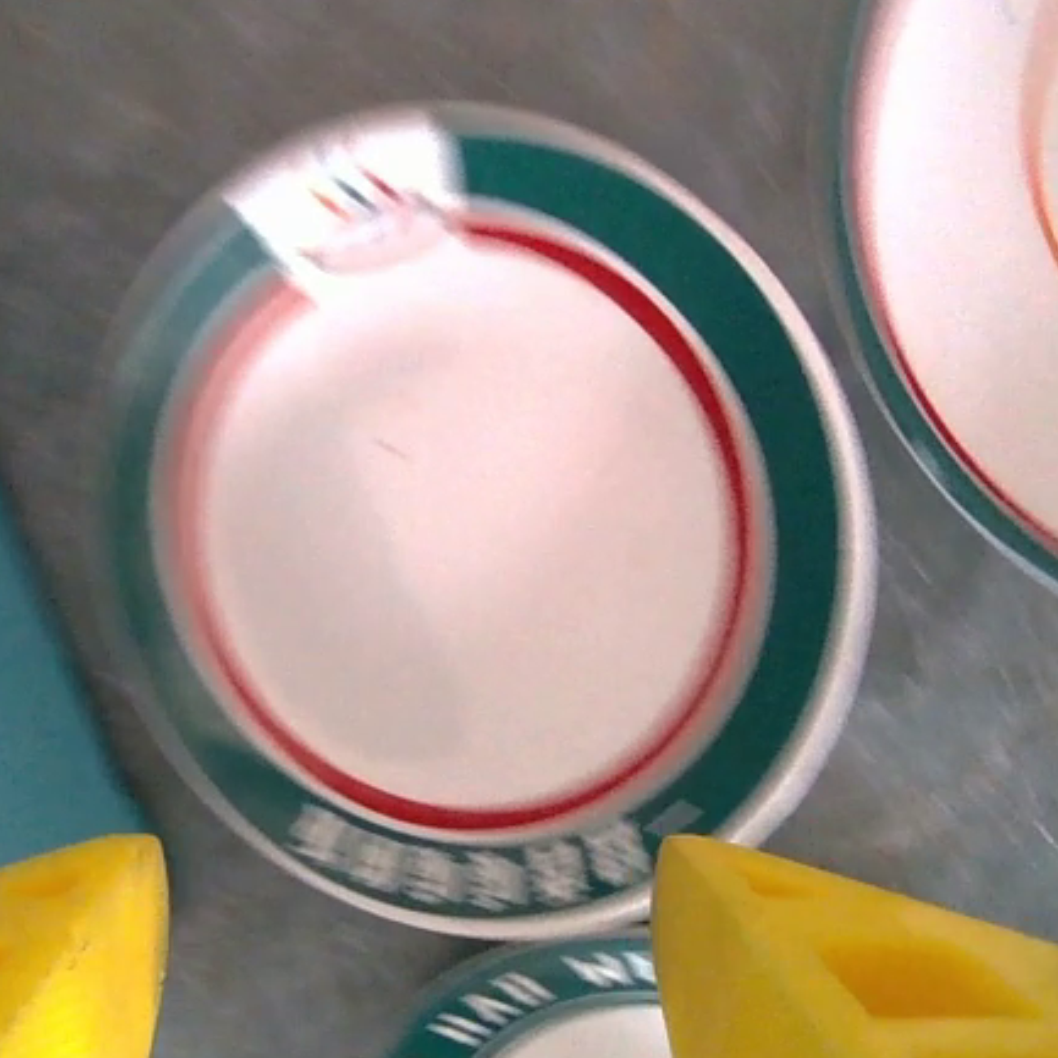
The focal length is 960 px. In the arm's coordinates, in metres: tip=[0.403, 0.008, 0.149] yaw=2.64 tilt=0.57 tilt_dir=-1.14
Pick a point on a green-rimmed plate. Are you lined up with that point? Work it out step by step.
Green-rimmed plate: pixel (487, 543)
Going straight down, the gripper lands at: (675, 622)
Error right in the picture ≈ -0.043 m
Error up in the picture ≈ 0.014 m
Picture right, in the arm's axes = (cos(yaw), sin(yaw)) = (cos(2.64), sin(2.64)) = (-0.877, 0.481)
Picture up, in the arm's axes = (-sin(yaw), cos(yaw)) = (-0.481, -0.877)
Move = error right · picture right + error up · picture up = -0.043 · (-0.877, 0.481) + 0.014 · (-0.481, -0.877) = (0.031, -0.033) m
Goal = tip + move = (0.403, 0.008) + (0.031, -0.033) = (0.434, -0.025) m
Distance to move = √(0.031² + (-0.033)²) = 0.045 m
Lined up (within 0.02 m)? 0.045 ≥ 0.02, so no
